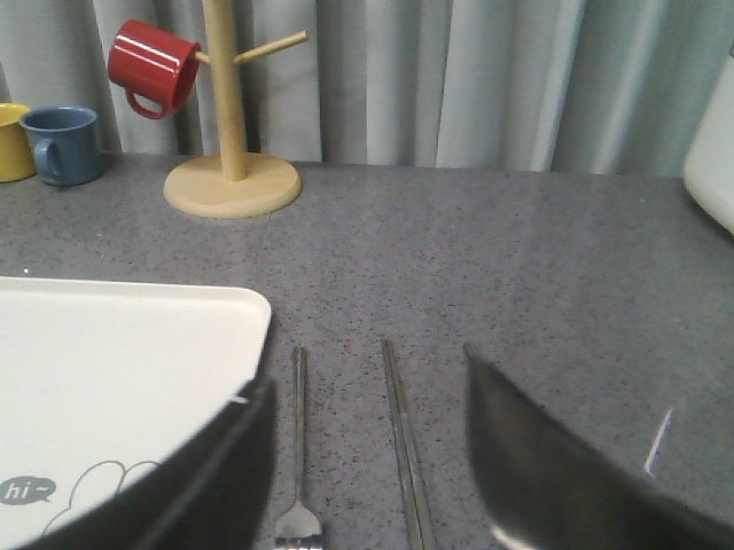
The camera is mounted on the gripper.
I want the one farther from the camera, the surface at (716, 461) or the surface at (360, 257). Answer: the surface at (360, 257)
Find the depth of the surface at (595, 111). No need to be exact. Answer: 27 in
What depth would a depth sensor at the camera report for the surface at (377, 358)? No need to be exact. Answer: 16 in
